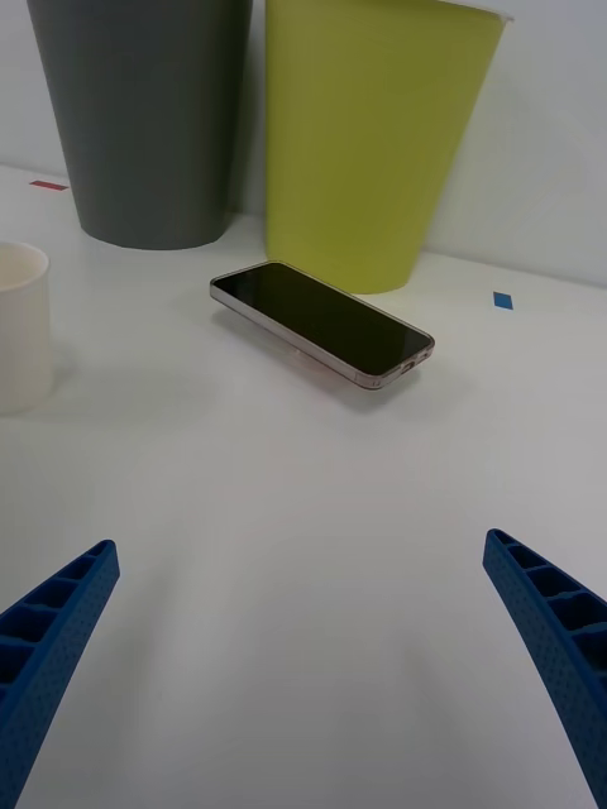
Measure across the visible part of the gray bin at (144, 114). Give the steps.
Real size ≈ 16.5 cm
Opposite edges: (56, 125), (237, 125)
Size in the image = 237 - 56 = 181 px
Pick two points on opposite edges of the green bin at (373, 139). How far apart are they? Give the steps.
Real size ≈ 16.9 cm
Opposite edges: (265, 145), (457, 148)
Size in the image = √((457 - 265)² + (148 - 145)²) = 192 px
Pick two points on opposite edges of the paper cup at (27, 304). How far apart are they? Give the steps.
Real size ≈ 9.8 cm
Opposite edges: (27, 244), (27, 410)
Size in the image = 410 - 244 = 166 px
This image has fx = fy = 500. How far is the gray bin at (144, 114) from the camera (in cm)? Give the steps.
Distance = focal length · real size / size in the image = 500 · 16.5 / 181 = 45.6 cm
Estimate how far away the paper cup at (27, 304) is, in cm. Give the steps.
Distance = focal length · real size / size in the image = 500 · 9.8 / 166 = 29.5 cm
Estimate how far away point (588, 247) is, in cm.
56.8
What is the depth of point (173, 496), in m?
0.261
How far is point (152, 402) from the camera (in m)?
0.318
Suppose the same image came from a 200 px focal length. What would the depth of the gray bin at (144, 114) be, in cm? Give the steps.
Distance = focal length · real size / size in the image = 200 · 16.5 / 181 = 18.2 cm
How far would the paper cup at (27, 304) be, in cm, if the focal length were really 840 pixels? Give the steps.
Distance = focal length · real size / size in the image = 840 · 9.8 / 166 = 49.6 cm
